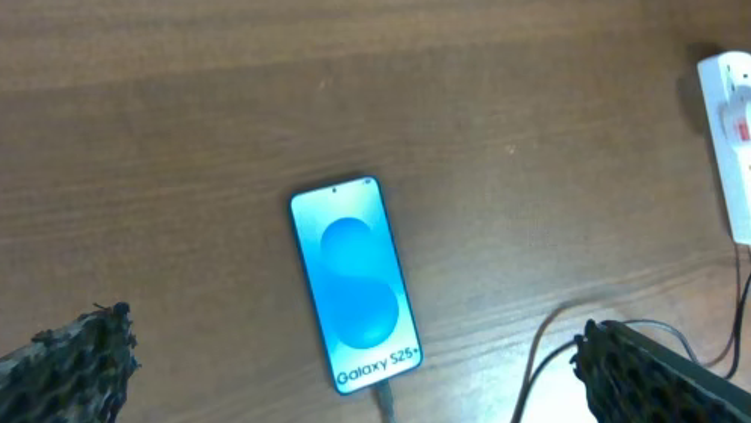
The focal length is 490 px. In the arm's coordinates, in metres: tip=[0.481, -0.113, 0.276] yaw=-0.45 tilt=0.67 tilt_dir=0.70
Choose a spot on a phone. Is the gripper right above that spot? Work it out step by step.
Phone: at (352, 268)
Spot straight below the gripper: (243, 270)
Offset right in the image ≈ 0.084 m
Offset up in the image ≈ 0.002 m
Image right, in the arm's axes = (cos(yaw), sin(yaw)) = (cos(-0.45), sin(-0.45)) = (0.900, -0.435)
Image up, in the arm's axes = (-sin(yaw), cos(yaw)) = (0.435, 0.900)
Move = offset right · image right + offset up · image up = 0.084 · (0.900, -0.435) + 0.002 · (0.435, 0.900) = (0.076, -0.035) m
Target = tip + move = (0.481, -0.113) + (0.076, -0.035) = (0.557, -0.148) m
Distance to move = √(0.076² + (-0.035)²) = 0.084 m
Lined up (within 0.02 m)? 0.084 ≥ 0.02, so no
